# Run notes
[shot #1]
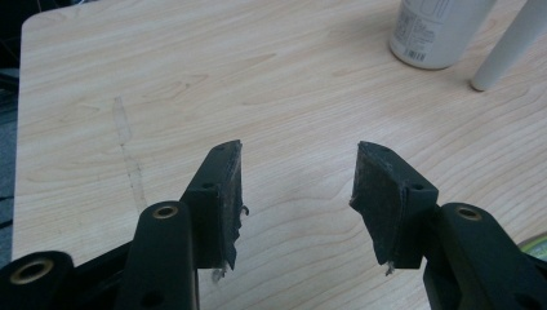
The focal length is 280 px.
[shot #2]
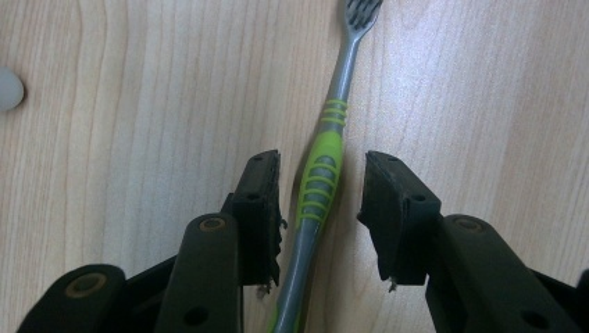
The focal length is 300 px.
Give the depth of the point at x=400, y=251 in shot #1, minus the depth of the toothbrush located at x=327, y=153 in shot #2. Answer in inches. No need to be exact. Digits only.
-1
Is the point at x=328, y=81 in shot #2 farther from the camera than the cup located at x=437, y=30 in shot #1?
No.
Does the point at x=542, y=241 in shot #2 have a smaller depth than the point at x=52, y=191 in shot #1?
Yes.
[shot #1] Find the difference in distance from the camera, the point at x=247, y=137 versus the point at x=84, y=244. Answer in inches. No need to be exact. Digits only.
2
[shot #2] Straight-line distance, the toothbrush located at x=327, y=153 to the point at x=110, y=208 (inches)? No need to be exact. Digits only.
4
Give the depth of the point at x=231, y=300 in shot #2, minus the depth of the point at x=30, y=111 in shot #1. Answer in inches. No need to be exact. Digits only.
-7
